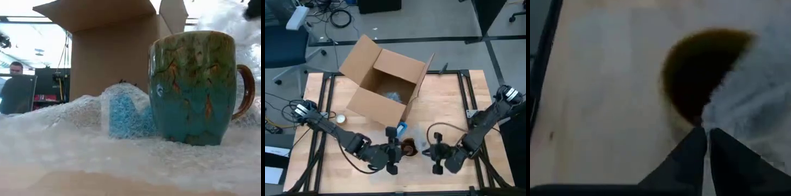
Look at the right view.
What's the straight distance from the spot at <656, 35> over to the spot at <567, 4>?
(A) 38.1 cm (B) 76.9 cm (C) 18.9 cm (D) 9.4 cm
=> (C) 18.9 cm
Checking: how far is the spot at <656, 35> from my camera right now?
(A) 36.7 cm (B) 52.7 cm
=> (A) 36.7 cm
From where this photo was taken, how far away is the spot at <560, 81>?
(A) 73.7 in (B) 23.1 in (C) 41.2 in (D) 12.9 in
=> (D) 12.9 in
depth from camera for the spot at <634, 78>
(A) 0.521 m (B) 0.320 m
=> (B) 0.320 m
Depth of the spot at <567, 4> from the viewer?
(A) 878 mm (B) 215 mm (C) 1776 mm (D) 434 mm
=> (D) 434 mm
